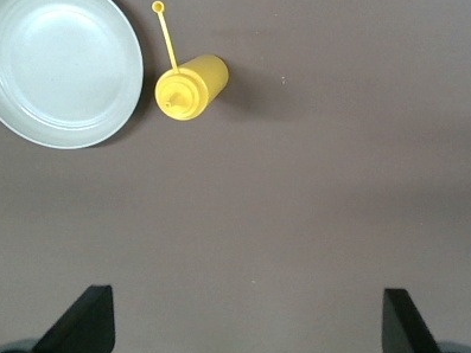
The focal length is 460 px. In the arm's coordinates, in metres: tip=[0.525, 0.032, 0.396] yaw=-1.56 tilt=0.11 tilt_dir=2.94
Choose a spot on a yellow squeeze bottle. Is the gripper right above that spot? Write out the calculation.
Yellow squeeze bottle: pixel (186, 89)
Spot straight below the gripper: (278, 109)
Gap right in the picture: about -0.074 m
Gap up in the picture: about 0.045 m
Picture right, in the arm's axes = (cos(yaw), sin(yaw)) = (cos(-1.56), sin(-1.56)) = (0.011, -1.000)
Picture up, in the arm's axes = (-sin(yaw), cos(yaw)) = (1.000, 0.011)
Move = gap right * picture right + gap up * picture up = -0.074 * (0.011, -1.000) + 0.045 * (1.000, 0.011) = (0.044, 0.074) m
Goal = tip + move = (0.525, 0.032) + (0.044, 0.074) = (0.569, 0.106) m
Length of the move = sqrt(0.044^2 + 0.074^2) = 0.086 m
Lined up (within 0.02 m)? 0.086 >= 0.02, so no
